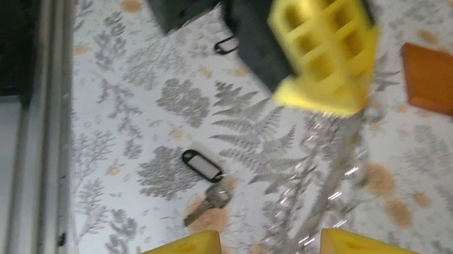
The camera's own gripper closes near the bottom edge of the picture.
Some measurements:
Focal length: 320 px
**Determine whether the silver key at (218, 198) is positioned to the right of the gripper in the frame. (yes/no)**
No

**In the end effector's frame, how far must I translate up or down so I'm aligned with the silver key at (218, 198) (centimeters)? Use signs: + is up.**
-13.0

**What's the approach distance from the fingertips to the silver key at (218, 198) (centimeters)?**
18.5

